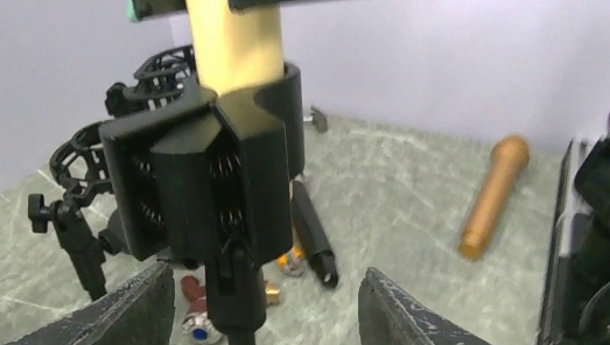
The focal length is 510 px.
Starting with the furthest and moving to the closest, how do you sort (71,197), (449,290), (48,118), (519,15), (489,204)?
(48,118) > (519,15) > (489,204) > (449,290) > (71,197)

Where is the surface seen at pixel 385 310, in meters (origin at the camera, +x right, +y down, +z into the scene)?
(0.017, 0.030, 0.106)

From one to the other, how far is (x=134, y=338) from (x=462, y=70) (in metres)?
0.751

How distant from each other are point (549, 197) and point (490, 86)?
0.202m

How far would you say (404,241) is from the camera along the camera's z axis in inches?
23.22

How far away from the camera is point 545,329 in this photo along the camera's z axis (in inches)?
18.82

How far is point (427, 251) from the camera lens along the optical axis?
0.576 meters

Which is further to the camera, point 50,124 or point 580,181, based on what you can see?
point 50,124

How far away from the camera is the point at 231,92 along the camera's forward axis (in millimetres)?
172

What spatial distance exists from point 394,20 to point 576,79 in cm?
26.9

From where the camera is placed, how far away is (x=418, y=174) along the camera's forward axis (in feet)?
2.324

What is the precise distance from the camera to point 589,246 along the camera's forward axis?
0.501 m

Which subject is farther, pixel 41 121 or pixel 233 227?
pixel 41 121

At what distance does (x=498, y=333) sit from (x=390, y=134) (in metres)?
0.394

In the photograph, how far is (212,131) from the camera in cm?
14.5

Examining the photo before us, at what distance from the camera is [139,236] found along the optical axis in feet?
0.485

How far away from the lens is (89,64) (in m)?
0.814

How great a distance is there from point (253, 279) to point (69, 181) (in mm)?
265

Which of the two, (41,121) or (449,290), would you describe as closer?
(449,290)

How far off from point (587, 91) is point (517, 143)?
13.5cm

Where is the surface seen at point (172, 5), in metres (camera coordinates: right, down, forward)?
(-0.046, -0.058, 0.178)

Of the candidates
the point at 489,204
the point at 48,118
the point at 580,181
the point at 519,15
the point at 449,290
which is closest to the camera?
the point at 580,181

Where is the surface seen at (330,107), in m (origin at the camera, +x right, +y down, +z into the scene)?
(0.045, -0.113, 0.911)
